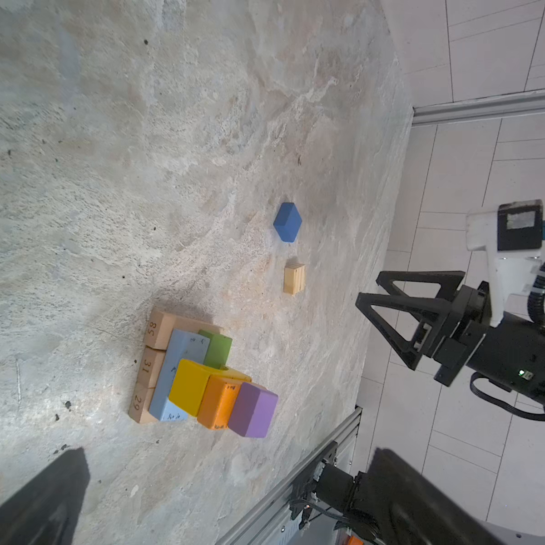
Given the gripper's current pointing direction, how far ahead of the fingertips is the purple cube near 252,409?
8.1 cm

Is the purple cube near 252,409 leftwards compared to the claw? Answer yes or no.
No

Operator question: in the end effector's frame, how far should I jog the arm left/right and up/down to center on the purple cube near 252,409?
Right 1.7 cm, down 6.3 cm

